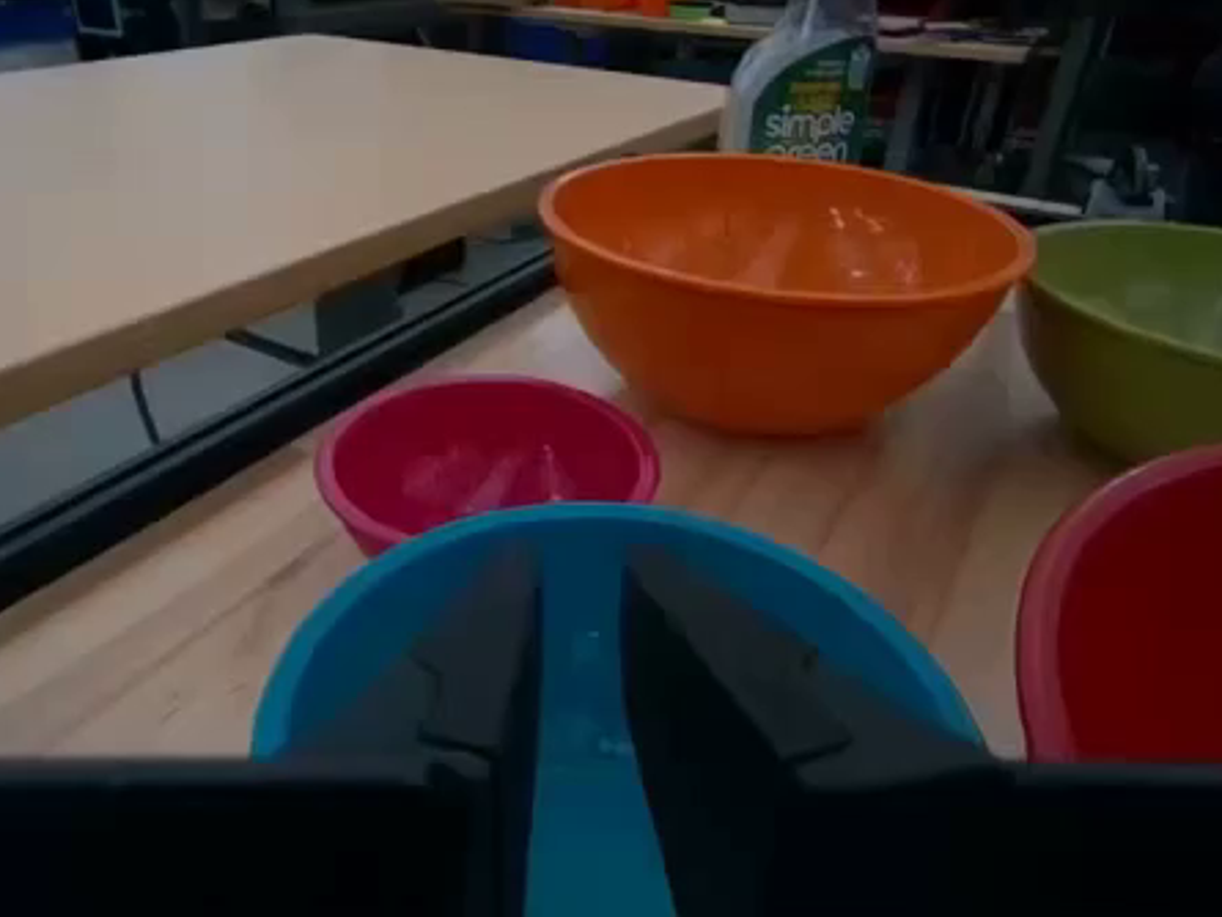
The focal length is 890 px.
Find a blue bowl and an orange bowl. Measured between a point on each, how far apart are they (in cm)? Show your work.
Blue bowl: at (594, 844), depth ≈ 23.2 cm
Orange bowl: at (751, 325), depth ≈ 34.4 cm
Offset in the image plane ≈ 16.5 cm
Depth offset = 34.4 − 23.2 = 11.2 cm
Straight-line distance = √(offset in the image plane² + depth offset²) = √(16.5² + 11.2²) = 19.9 cm
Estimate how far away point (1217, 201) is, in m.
0.586
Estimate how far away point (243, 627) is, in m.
0.301
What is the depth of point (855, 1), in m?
0.589
